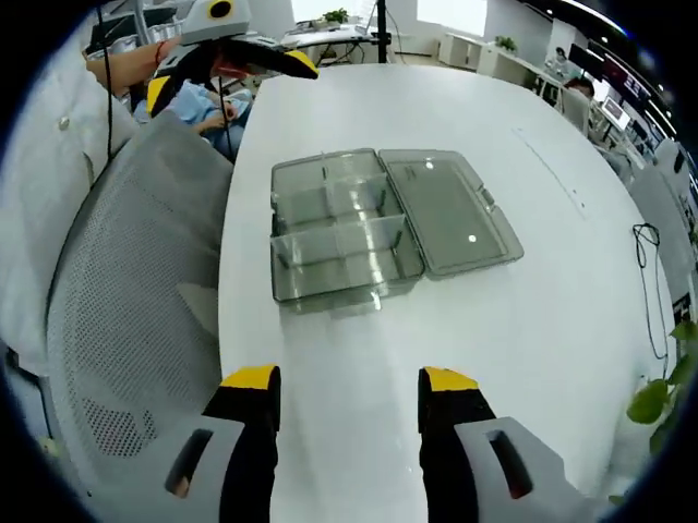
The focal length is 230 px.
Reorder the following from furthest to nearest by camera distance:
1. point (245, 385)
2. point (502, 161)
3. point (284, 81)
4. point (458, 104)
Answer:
1. point (284, 81)
2. point (458, 104)
3. point (502, 161)
4. point (245, 385)

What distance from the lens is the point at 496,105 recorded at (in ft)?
1.38

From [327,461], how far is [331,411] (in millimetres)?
49

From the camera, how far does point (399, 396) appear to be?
0.17 metres

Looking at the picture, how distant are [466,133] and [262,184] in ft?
1.18

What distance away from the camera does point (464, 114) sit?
0.37 meters

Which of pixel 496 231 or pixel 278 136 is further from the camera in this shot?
pixel 278 136

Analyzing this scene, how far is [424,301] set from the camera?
20.3 centimetres

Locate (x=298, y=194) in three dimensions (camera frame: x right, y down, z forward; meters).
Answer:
(-0.062, -0.087, 0.265)

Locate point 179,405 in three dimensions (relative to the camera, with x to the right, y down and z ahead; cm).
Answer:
(-14.6, 11.9, 12.9)

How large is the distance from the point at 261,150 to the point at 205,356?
312mm

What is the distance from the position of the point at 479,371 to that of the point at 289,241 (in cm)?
20.2

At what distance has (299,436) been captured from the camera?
0.15m

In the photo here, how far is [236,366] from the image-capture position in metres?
0.18

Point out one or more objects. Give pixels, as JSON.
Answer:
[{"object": "box", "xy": [344, 286]}]

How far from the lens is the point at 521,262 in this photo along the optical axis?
0.21m

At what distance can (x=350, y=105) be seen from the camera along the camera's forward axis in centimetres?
38.5

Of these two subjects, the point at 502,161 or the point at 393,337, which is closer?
the point at 393,337
